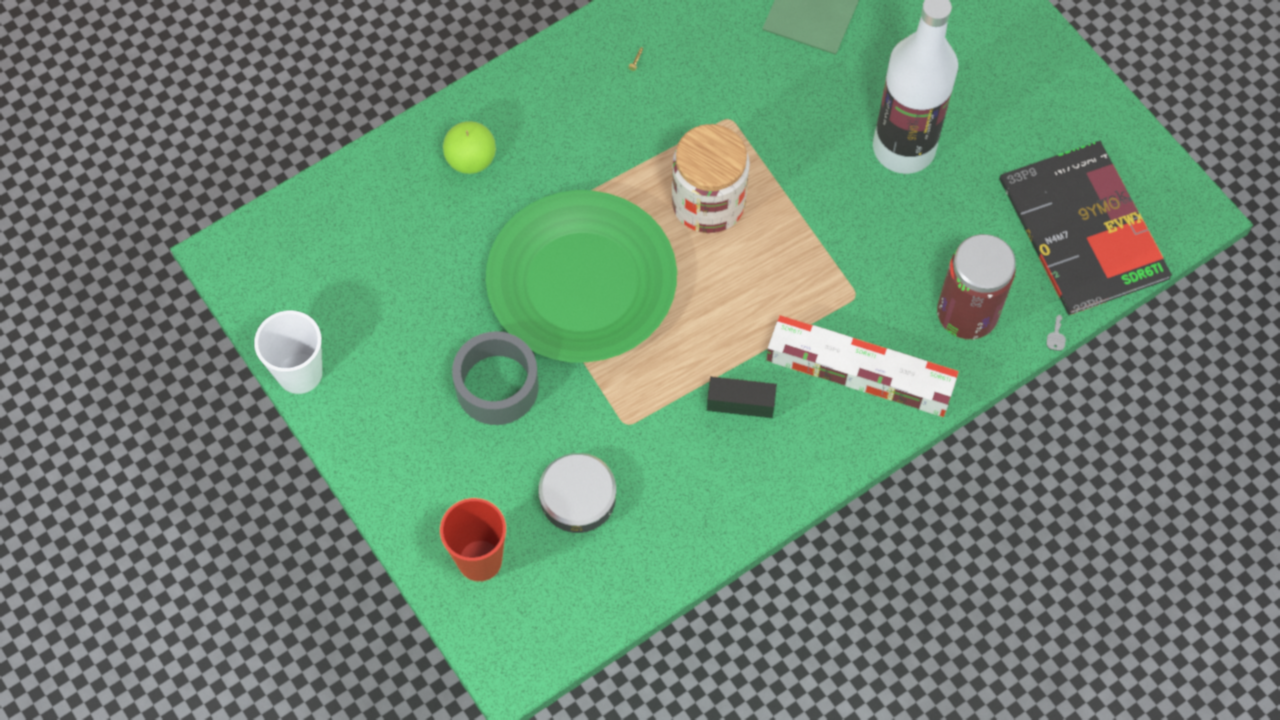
Tell me which of the box at column 861, row 365 and the spot at column 947, row 578 sits nearer to the lens. It looks like the box at column 861, row 365 is nearer.
Report the depth value at the cup at column 291, row 350. I'd estimate 2.40 metres.
Work out how far the spot at column 1084, row 203 is from the camera's viewpoint. About 2.48 metres from the camera.
From where this photo was taken, how far away is the spot at column 778, row 1? It's 2.60 metres away.
I need to know: is the key at column 1056, row 337 over 1.2 metres from the camera? (yes/no) Yes.
the depth at the jar at column 976, row 286? About 2.29 metres.
The spot at column 510, row 355 is how far from the camera? I'd estimate 2.40 metres.
